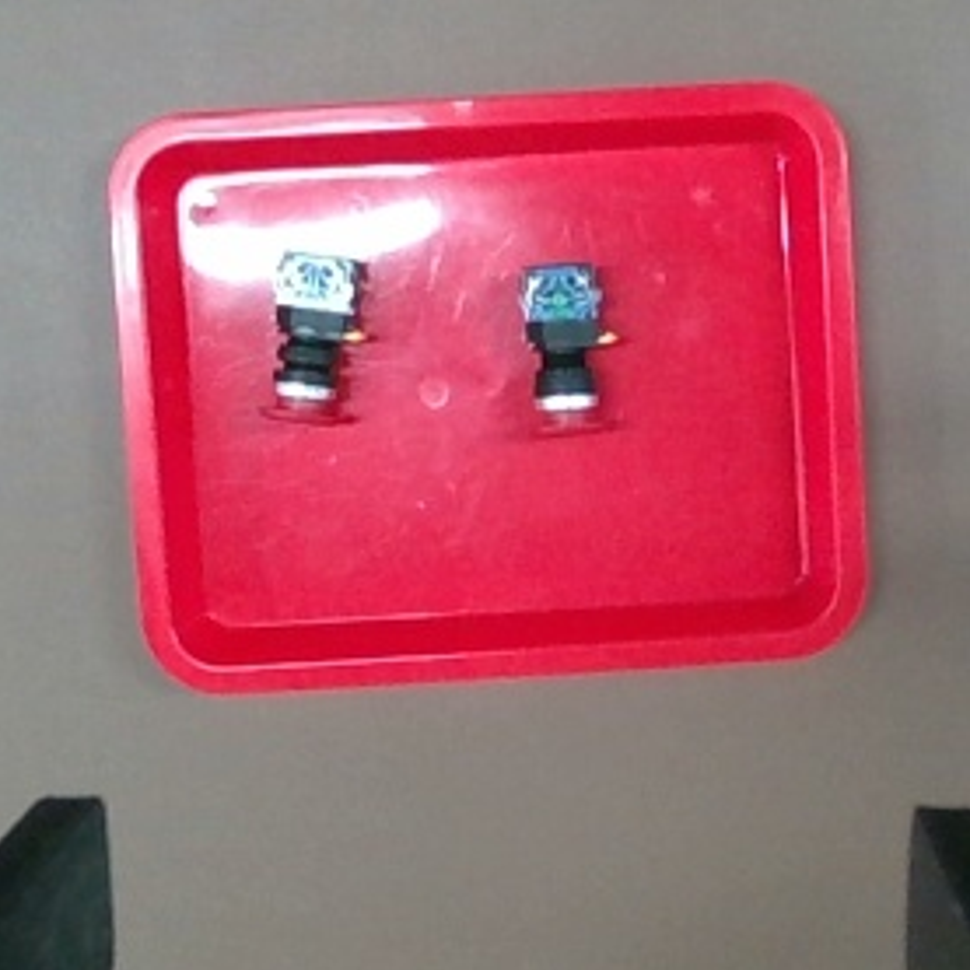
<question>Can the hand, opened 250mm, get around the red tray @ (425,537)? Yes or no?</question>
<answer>no</answer>
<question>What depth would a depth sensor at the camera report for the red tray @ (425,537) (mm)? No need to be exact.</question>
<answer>648</answer>
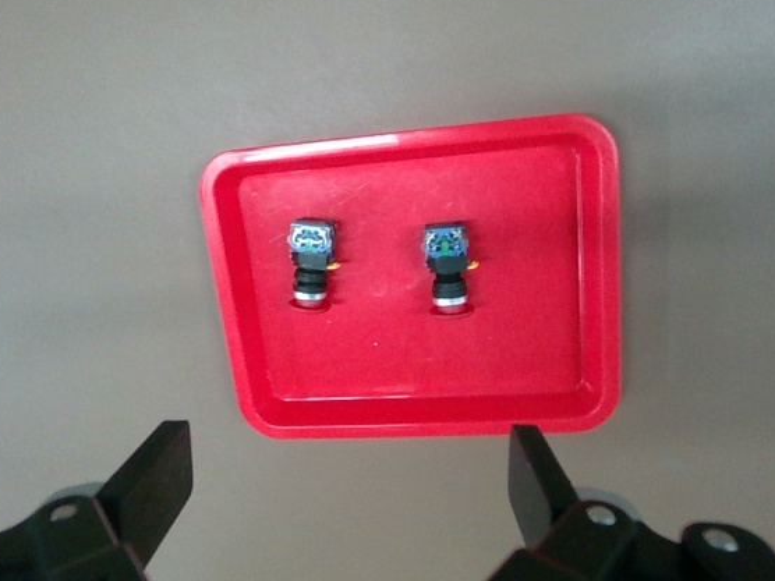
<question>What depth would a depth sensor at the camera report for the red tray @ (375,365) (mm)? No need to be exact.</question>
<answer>497</answer>
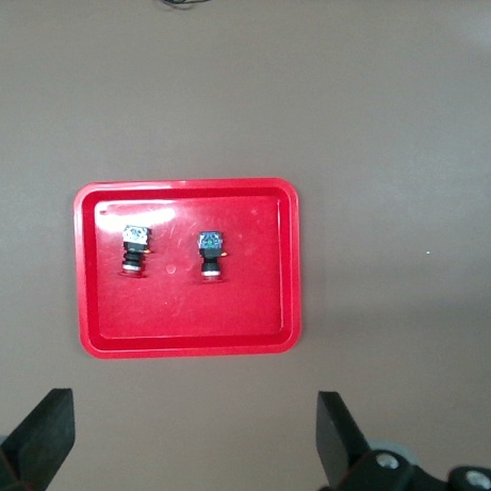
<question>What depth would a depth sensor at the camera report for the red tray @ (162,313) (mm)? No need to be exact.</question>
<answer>648</answer>
